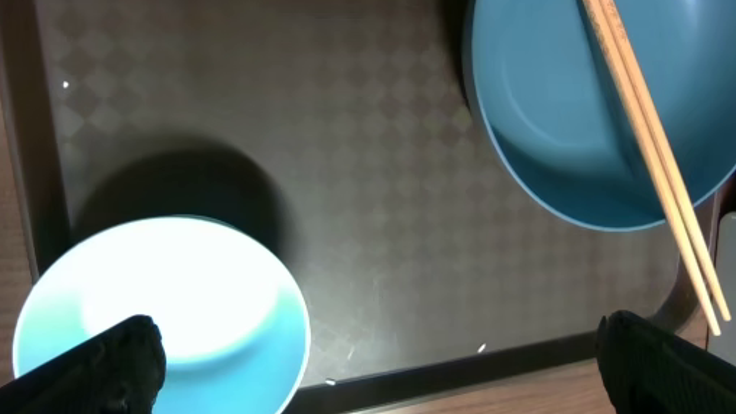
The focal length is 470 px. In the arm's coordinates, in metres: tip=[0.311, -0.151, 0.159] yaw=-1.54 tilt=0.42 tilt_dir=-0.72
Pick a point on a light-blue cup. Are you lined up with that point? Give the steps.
Light-blue cup: at (172, 268)
Where the gripper would land: (283, 191)
Error right in the image ≈ -0.057 m
Error up in the image ≈ -0.037 m
Image right, in the arm's axes = (cos(yaw), sin(yaw)) = (cos(-1.54), sin(-1.54)) = (0.031, -1.000)
Image up, in the arm's axes = (-sin(yaw), cos(yaw)) = (1.000, 0.031)
Move = error right · image right + error up · image up = -0.057 · (0.031, -1.000) + (-0.037) · (1.000, 0.031) = (-0.039, 0.056) m
New position = tip + move = (0.311, -0.151) + (-0.039, 0.056) = (0.272, -0.095) m
Length of the move = √((-0.039)² + 0.056²) = 0.068 m
Lined up (within 0.02 m)? 0.068 ≥ 0.02, so no
